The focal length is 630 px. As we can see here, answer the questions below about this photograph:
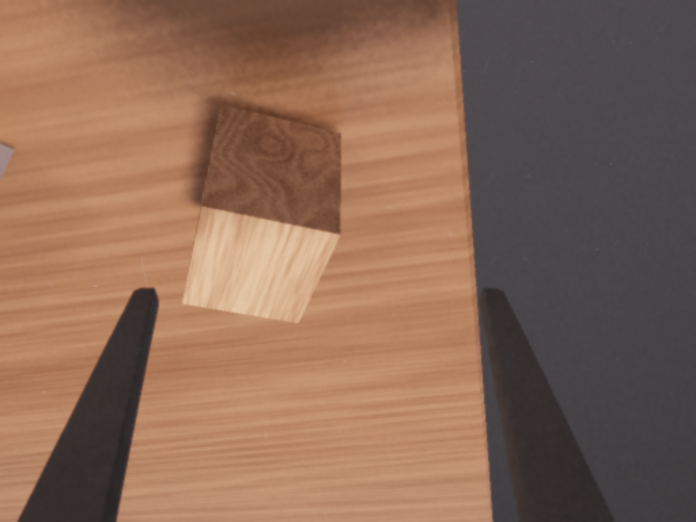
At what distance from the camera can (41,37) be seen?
163 mm

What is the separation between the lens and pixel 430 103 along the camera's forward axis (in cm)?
18.0

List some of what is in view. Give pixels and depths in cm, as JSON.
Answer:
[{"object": "block", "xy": [265, 216], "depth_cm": 16.0}]

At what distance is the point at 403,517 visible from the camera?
1.616 ft

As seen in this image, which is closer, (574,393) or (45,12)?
(45,12)

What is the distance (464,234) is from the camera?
0.23 metres

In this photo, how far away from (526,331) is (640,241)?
35.6cm

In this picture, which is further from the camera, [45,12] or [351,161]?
[351,161]

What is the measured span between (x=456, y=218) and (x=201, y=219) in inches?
3.73

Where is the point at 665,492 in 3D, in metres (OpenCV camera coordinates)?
(1.188, 0.867, 2.375)

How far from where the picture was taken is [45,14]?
0.519ft

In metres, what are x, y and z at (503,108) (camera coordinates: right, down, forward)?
(0.236, -0.232, 0.962)

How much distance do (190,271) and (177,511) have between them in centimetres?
36.7

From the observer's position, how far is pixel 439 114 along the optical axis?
183 millimetres

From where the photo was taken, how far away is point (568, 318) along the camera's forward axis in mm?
1427

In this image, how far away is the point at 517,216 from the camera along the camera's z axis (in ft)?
3.79

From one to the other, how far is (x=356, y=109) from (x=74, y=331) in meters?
0.17

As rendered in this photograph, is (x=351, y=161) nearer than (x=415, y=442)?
Yes
